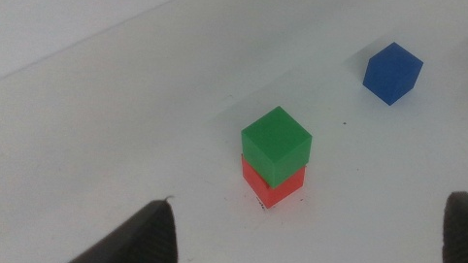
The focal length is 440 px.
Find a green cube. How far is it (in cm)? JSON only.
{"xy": [276, 137], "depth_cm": 42.2}
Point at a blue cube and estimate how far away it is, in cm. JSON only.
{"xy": [394, 67], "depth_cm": 55.0}
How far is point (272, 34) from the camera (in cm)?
65.1
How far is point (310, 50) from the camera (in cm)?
63.4
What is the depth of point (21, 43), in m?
0.569
